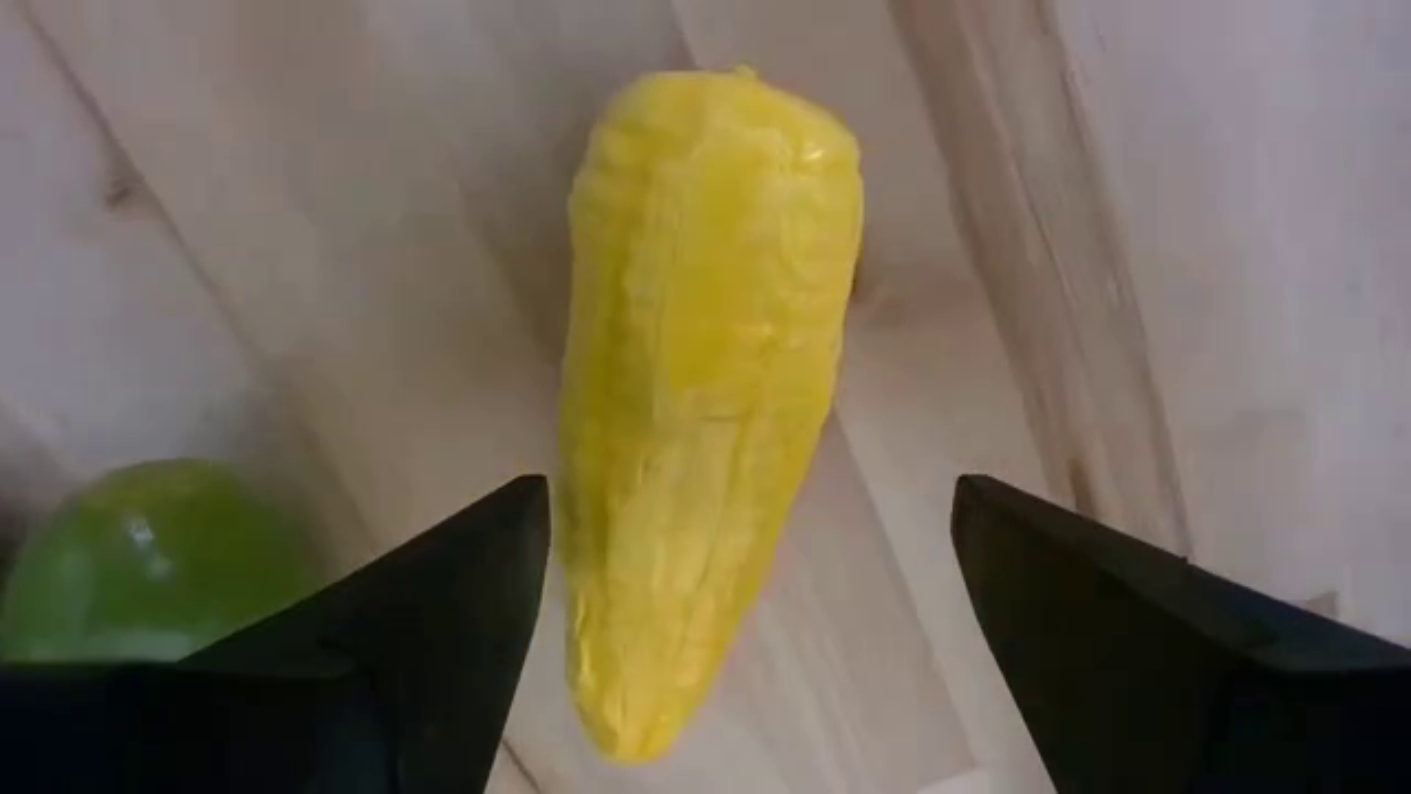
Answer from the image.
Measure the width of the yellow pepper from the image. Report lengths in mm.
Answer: 36
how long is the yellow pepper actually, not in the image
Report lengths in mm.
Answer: 96
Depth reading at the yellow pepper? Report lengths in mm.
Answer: 91
